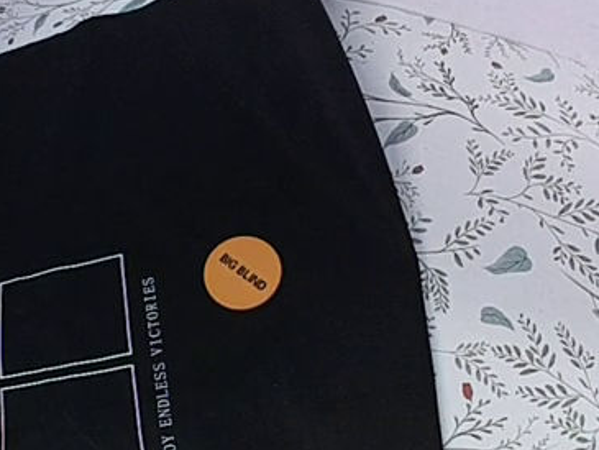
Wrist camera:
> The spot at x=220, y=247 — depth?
about 35.3 cm
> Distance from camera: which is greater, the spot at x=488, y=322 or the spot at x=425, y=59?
the spot at x=425, y=59
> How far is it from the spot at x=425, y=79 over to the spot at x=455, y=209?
about 11.3 cm
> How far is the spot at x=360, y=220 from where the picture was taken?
about 35.0 cm
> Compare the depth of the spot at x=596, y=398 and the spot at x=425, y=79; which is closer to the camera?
the spot at x=596, y=398
